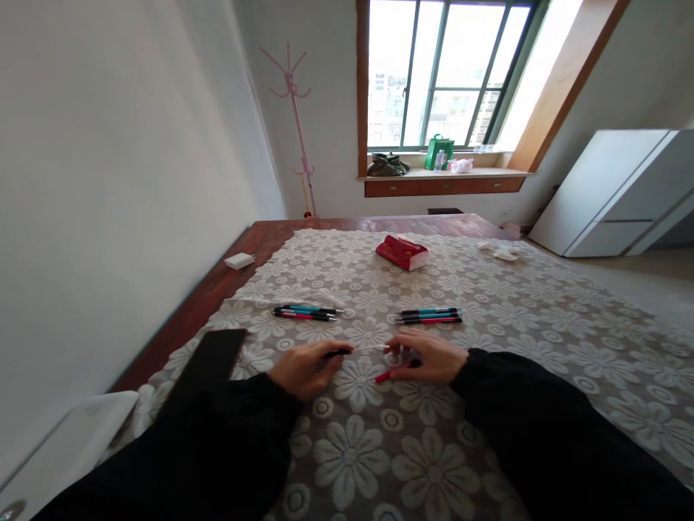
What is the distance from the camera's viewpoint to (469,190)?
1854mm

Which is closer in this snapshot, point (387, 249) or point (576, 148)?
point (387, 249)

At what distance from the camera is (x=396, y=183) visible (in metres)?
1.791

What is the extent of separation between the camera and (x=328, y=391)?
335 mm

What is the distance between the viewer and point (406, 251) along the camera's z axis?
584 millimetres

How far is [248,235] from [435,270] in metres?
0.687

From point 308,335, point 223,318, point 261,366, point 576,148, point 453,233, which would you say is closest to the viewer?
point 261,366

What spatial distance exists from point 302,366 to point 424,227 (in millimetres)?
742

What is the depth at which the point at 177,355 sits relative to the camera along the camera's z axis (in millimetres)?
415

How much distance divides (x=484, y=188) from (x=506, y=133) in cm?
77.6

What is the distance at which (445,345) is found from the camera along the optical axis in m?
0.312

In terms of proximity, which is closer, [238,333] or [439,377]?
[439,377]

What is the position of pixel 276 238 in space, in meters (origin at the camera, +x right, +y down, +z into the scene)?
(-0.252, -0.105, 0.820)

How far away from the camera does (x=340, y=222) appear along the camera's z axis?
95.2 centimetres

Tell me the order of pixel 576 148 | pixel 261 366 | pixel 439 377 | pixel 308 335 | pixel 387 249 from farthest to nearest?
1. pixel 576 148
2. pixel 387 249
3. pixel 308 335
4. pixel 261 366
5. pixel 439 377

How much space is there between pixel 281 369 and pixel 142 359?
30.4cm

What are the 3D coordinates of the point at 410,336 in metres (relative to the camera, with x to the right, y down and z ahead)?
(0.102, 0.158, 0.350)

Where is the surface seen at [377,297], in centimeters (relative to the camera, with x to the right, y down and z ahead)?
(7.2, 10.9, 50.8)

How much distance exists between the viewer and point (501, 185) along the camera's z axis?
6.024 feet

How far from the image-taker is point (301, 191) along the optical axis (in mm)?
1690

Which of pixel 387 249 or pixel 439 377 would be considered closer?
pixel 439 377

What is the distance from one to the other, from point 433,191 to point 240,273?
70.08 inches

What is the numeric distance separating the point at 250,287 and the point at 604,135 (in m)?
2.246
